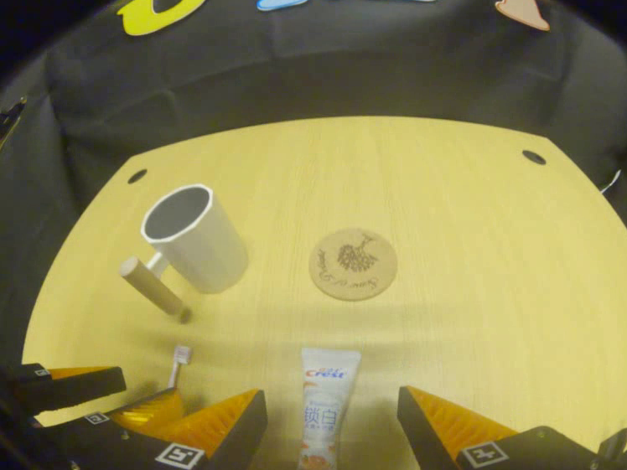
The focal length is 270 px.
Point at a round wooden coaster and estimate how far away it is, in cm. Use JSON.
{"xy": [352, 260], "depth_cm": 28.9}
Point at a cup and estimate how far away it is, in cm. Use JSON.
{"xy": [188, 230], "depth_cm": 19.4}
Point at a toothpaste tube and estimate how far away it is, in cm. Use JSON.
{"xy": [329, 366], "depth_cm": 20.9}
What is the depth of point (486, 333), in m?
0.233
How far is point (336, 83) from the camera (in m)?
0.448
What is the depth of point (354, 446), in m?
0.185
